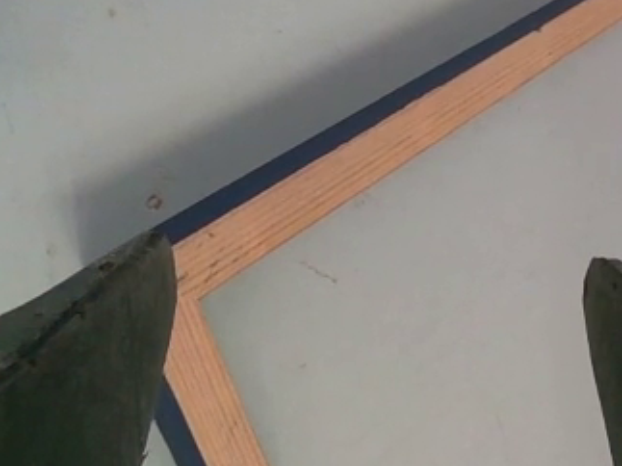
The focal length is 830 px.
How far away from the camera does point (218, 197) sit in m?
0.211

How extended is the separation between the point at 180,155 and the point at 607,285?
4.54 inches

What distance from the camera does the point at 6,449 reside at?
91 millimetres

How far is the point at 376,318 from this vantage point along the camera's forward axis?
0.258m

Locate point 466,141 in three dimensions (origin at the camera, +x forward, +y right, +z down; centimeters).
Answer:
(28.0, 5.4, -3.2)

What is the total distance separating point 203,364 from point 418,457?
10.9cm

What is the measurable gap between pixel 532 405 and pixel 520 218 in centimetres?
7.3

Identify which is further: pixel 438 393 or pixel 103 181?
pixel 438 393

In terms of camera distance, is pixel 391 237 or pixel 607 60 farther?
pixel 607 60

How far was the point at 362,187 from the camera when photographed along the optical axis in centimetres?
23.0

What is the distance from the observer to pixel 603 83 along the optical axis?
33.3cm

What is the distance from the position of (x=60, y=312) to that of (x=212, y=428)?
95mm

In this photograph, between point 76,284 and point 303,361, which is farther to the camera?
point 303,361

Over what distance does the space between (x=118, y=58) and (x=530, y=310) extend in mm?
186

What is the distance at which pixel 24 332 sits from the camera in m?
0.106

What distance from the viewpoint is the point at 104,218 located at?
0.649ft

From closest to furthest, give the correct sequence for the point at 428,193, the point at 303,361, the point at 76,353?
the point at 76,353
the point at 303,361
the point at 428,193

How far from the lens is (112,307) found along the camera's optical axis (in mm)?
123

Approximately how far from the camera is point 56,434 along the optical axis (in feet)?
0.340

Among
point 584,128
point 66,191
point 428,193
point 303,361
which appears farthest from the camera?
point 584,128

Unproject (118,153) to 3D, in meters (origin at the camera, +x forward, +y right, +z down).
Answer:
(0.198, -0.045, -0.019)

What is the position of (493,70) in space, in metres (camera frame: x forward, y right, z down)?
(0.261, 0.060, -0.053)

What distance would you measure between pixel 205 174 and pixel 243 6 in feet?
0.149
